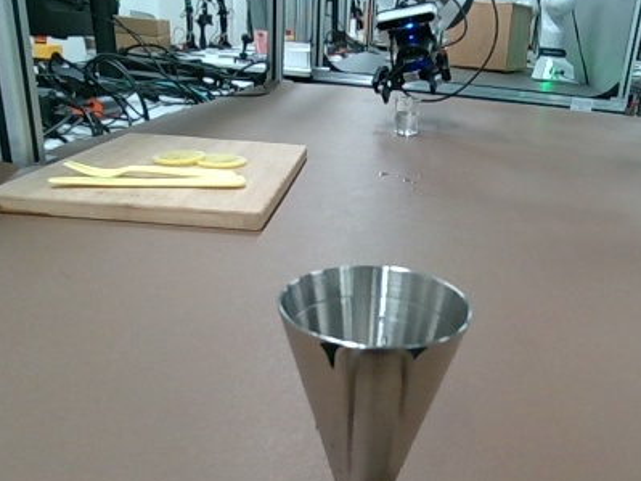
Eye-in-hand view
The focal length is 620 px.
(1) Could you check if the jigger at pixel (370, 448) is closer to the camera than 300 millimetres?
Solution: yes
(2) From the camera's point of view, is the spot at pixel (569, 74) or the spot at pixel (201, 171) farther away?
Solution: the spot at pixel (569, 74)
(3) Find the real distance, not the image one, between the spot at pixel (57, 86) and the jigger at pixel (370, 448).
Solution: approx. 1118 millimetres
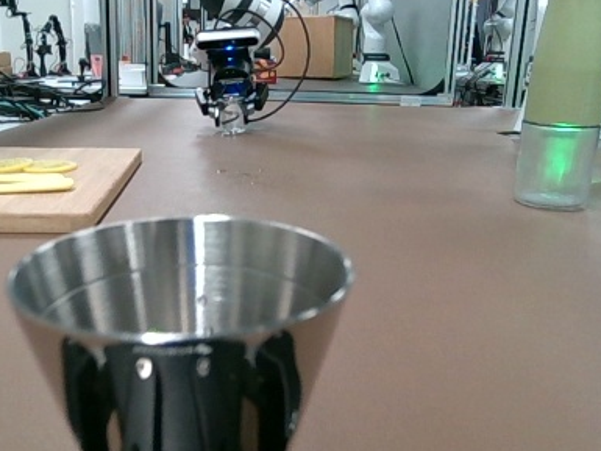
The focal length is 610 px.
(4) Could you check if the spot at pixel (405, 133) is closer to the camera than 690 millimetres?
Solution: no
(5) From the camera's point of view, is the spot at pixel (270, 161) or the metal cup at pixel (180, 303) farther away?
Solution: the spot at pixel (270, 161)
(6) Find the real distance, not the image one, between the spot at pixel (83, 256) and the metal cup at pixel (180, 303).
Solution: approx. 18 millimetres
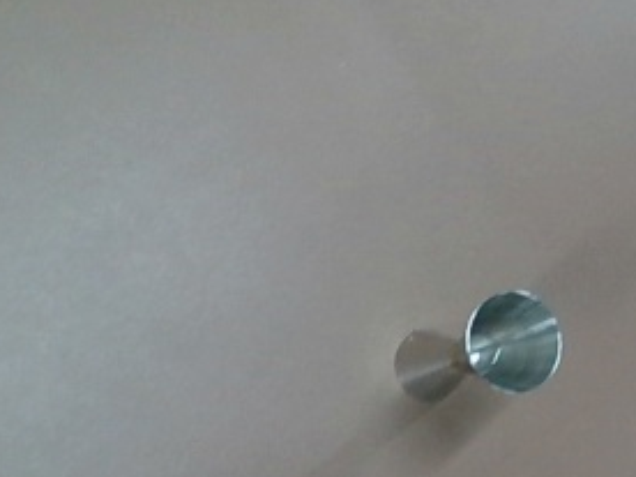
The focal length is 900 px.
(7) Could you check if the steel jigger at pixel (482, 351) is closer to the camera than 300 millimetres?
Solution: no
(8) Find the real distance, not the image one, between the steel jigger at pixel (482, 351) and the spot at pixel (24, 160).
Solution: approx. 252 millimetres
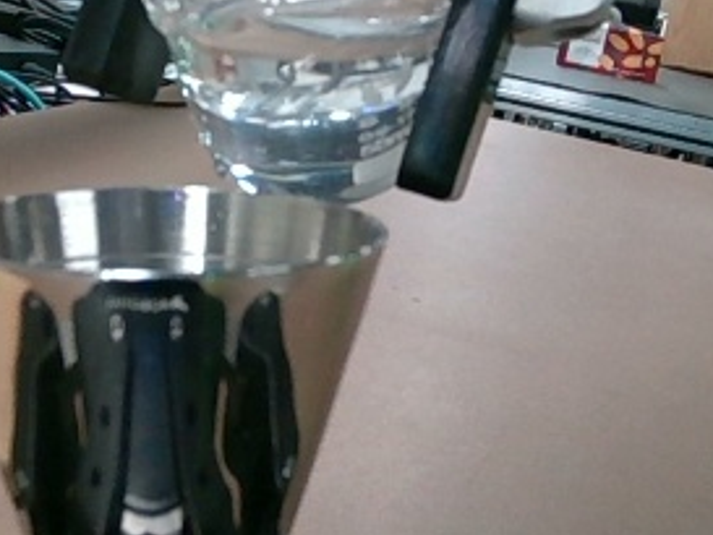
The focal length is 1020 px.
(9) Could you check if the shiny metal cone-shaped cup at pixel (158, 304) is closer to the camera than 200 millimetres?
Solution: yes
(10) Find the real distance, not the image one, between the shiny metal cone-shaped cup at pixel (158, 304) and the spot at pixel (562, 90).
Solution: approx. 1912 millimetres
